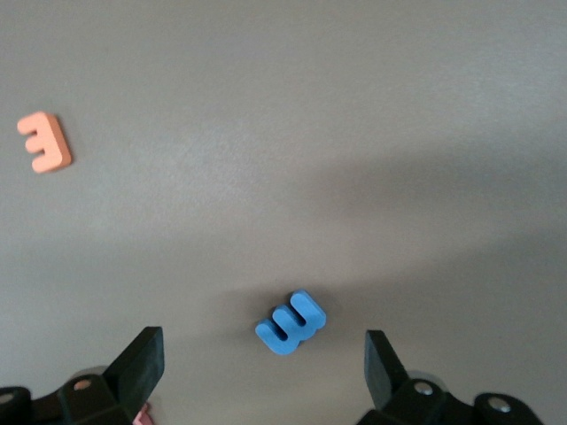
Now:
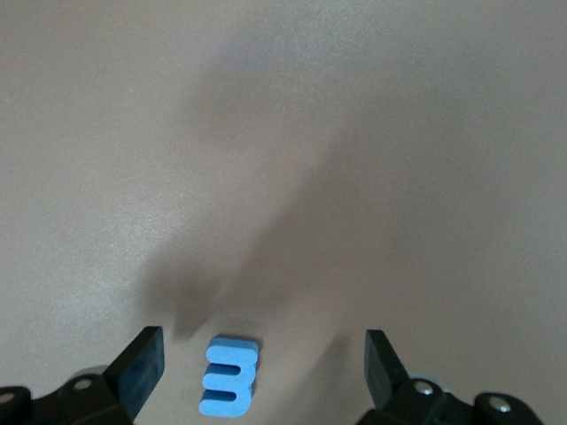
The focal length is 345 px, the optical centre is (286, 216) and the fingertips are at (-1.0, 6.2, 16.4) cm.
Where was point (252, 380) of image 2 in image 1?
[307, 337]
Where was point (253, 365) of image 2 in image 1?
[316, 328]
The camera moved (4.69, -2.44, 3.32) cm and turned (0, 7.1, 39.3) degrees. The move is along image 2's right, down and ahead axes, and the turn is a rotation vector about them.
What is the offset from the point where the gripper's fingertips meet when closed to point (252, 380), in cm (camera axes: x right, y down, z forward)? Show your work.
Match in image 1: (307, 337)
Lens distortion: small
Corrected for the turn = (307, 337) rotated by (0, -7.1, -39.3) degrees = (338, 309)
Disparity in x = 338 - 252 = 86 px
Pixels from centre = 338 - 286 = 52 px
Depth = (focal length * move right - pixels from centre * move ahead) / disparity = (345 * 4.69 - 52 * 3.32) / 86 = (1618.05 - 172.64) / 86 = 1445.41 / 86 = 16.8 cm
Right of the camera = (x - centre x) * depth / focal length = (252 - 286) * 16.8 / 345 = -1.7 cm
Down from the camera = (y - centre y) * depth / focal length = (380 - 216) * 16.8 / 345 = 8.0 cm
Offset = (right, down, depth) - fingertips = (-1.7, 8.0, 16.8) - (-1.0, 6.2, 16.4) = (-0.7, 1.8, 0.4) cm
If I closed now, would that point be between the fingertips? no
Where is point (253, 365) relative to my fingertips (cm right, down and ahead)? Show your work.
Match in image 1: (316, 328)
Lens distortion: small
Corrected for the turn = (316, 328) rotated by (0, -7.1, -39.3) degrees = (340, 297)
Disparity in x = 340 - 253 = 87 px
Pixels from centre = 340 - 286 = 54 px
Depth = (focal length * move right - pixels from centre * move ahead) / disparity = (345 * 4.69 - 54 * 3.32) / 87 = (1618.05 - 179.28) / 87 = 1438.77 / 87 = 16.5 cm
Right of the camera = (x - centre x) * depth / focal length = (253 - 286) * 16.5 / 345 = -1.6 cm
Down from the camera = (y - centre y) * depth / focal length = (365 - 216) * 16.5 / 345 = 7.1 cm
Offset = (right, down, depth) - fingertips = (-1.6, 7.1, 16.5) - (-1.0, 6.2, 16.4) = (-0.6, 0.9, 0.1) cm
If I closed now, would that point be between the fingertips? maybe
